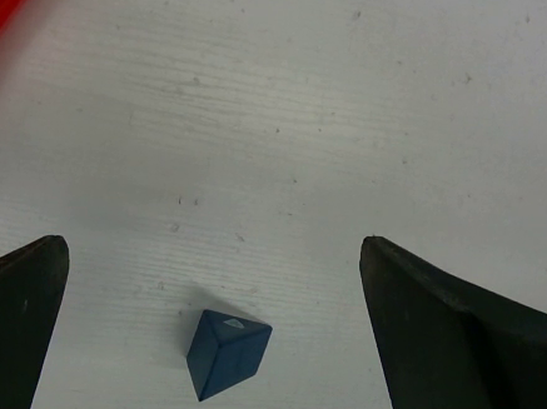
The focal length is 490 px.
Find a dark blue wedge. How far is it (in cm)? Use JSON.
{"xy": [228, 352], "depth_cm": 22.4}
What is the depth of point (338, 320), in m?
0.274
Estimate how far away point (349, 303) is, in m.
0.274
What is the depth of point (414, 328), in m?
0.108
